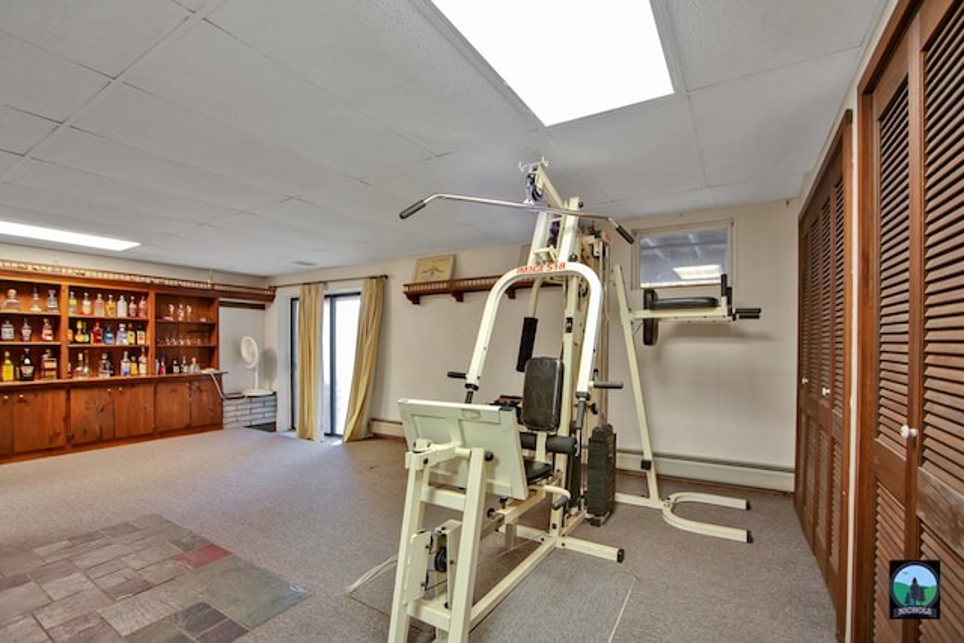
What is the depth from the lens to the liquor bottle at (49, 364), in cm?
493.4
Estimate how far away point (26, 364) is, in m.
4.770
